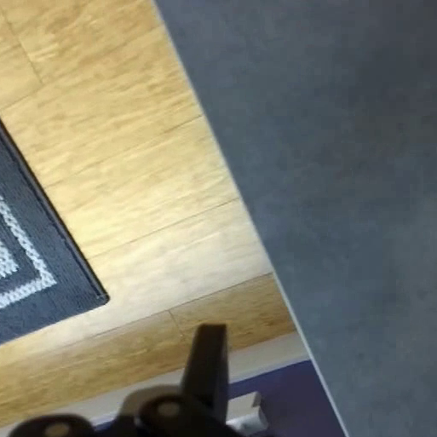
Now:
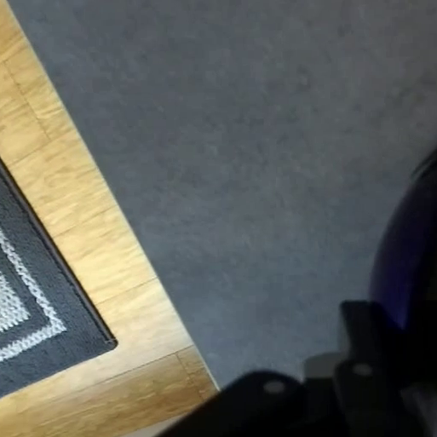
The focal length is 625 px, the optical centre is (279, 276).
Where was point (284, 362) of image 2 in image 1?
[394, 349]
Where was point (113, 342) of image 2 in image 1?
[105, 298]
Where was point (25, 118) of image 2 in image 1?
[16, 60]
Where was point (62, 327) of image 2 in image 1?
[52, 281]
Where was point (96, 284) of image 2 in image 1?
[88, 237]
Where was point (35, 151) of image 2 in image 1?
[27, 96]
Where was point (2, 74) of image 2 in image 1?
out of view
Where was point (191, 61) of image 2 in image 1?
[335, 30]
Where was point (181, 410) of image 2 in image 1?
[172, 366]
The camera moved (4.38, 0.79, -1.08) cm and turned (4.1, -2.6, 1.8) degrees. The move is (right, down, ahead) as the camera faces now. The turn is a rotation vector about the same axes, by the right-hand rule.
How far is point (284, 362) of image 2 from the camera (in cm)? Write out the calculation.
Same point in image 1: (394, 349)
Lens distortion: small
Corrected for the turn = (394, 349) rotated by (-4.1, 2.6, -1.8) degrees = (428, 392)
Shift in x = 428 - 284 = 144 px
Pixels from centre = 428 - 279 = 149 px
Depth = (focal length * move right - pixels from centre * move ahead) / shift = (625 * 4.38 - 149 * (-1.08)) / 144 = (2737.5 - (-160.92)) / 144 = 2898.42 / 144 = 20.1 cm
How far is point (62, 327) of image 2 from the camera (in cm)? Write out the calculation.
Same point in image 1: (52, 281)
Lens distortion: small
Corrected for the turn = (52, 281) rotated by (-4.1, 2.6, -1.8) degrees = (84, 332)
Shift in x = 84 - 62 = 22 px
Pixels from centre = 84 - 279 = -195 px
Depth = (focal length * move right - pixels from centre * move ahead) / shift = (625 * 4.38 - (-195) * (-1.08)) / 22 = (2737.5 - 210.6) / 22 = 2526.9 / 22 = 114.9 cm
